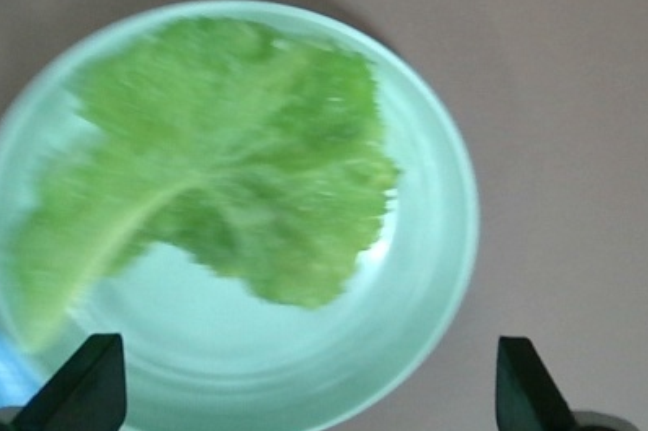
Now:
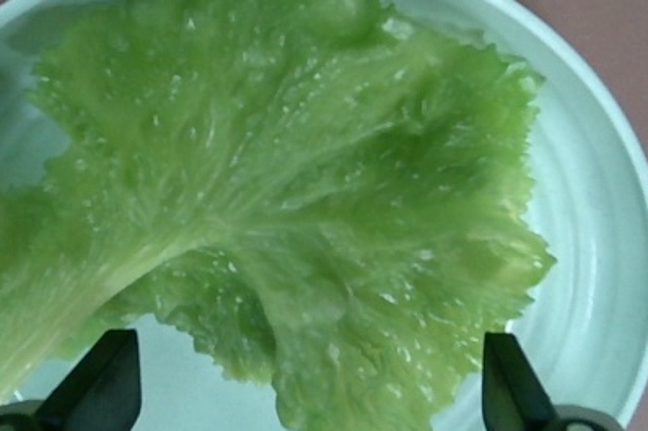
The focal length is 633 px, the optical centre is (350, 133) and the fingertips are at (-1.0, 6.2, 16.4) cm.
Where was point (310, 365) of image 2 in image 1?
[260, 253]
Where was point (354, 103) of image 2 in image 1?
[263, 92]
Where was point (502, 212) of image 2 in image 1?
[367, 147]
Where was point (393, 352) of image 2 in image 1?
[312, 243]
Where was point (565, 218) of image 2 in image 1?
[412, 147]
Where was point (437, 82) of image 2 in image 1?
[310, 74]
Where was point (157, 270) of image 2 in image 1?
[162, 208]
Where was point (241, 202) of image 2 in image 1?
[207, 159]
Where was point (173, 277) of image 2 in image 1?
[171, 212]
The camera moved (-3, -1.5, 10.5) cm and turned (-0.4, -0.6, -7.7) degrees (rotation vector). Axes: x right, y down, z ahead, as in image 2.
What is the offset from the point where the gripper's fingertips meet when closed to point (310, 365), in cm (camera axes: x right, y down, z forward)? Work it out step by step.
In image 1: (260, 253)
Lens distortion: small
With the camera's turn undone = (260, 253) rotated by (0.4, 0.6, 7.7) degrees = (252, 236)
Parallax in y = 236 - 365 = -129 px
Pixels from centre = 236 - 133 = 103 px
Depth = (focal length * move down - pixels from centre * move ahead) / parallax = (633 * (-1.5) - 103 * 10.5) / (-129) = (-949.5 - 1081.5) / (-129) = -2031 / (-129) = 15.7 cm
Right of the camera = (x - centre x) * depth / focal length = (310 - 350) * 15.7 / 633 = -1.0 cm
Down from the camera = (y - centre y) * depth / focal length = (365 - 133) * 15.7 / 633 = 5.8 cm
From the fingertips = (right, down, depth) - fingertips = (-1.0, 5.8, 15.7) - (-1.0, 6.2, 16.4) = (0.0, -0.4, -0.7) cm
Between the fingers? yes
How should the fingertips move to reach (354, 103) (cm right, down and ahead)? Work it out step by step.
In image 1: (263, 92)
Lens distortion: small
With the camera's turn undone = (263, 92) rotated by (0.4, 0.6, 7.7) degrees = (276, 77)
Parallax in x = 276 - 354 = -78 px
Pixels from centre = 276 - 350 = -74 px
Depth = (focal length * move right - pixels from centre * move ahead) / parallax = (633 * (-3) - (-74) * 10.5) / (-78) = (-1899 - (-777)) / (-78) = -1122 / (-78) = 14.4 cm
Right of the camera = (x - centre x) * depth / focal length = (354 - 350) * 14.4 / 633 = 0.1 cm
Down from the camera = (y - centre y) * depth / focal length = (103 - 133) * 14.4 / 633 = -0.7 cm
From the fingertips = (right, down, depth) - fingertips = (0.1, -0.7, 14.4) - (-1.0, 6.2, 16.4) = (1.1, -6.9, -2.0) cm
Between the fingers? no
